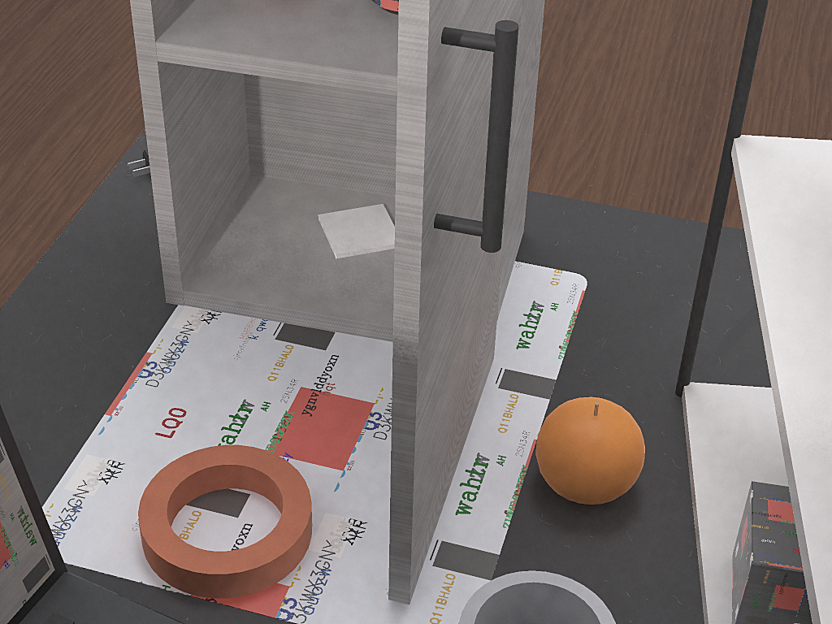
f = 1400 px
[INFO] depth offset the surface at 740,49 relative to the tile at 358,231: 160.1 cm.
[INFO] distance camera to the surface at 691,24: 283.2 cm.
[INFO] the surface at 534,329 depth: 109.7 cm.
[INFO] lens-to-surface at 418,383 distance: 76.5 cm.
